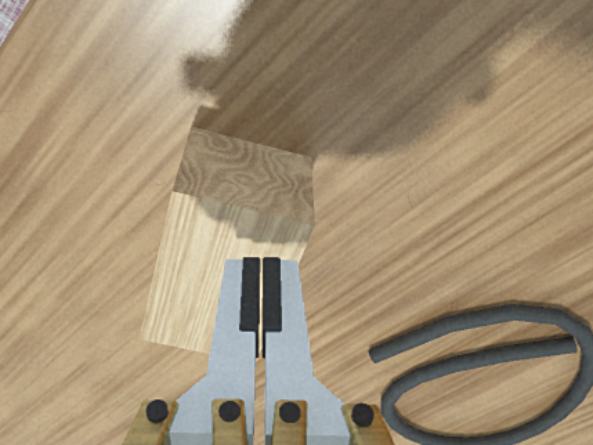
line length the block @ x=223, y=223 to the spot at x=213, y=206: 0.7 cm
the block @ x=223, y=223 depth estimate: 16.7 cm
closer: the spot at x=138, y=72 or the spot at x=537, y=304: the spot at x=138, y=72
